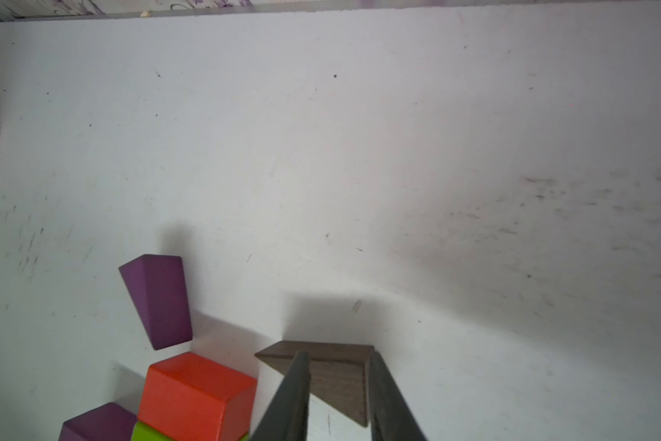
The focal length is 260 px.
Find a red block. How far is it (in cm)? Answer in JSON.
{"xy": [198, 396], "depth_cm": 13.9}
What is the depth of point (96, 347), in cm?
20.9
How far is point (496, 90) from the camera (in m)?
0.147
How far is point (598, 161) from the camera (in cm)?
12.7
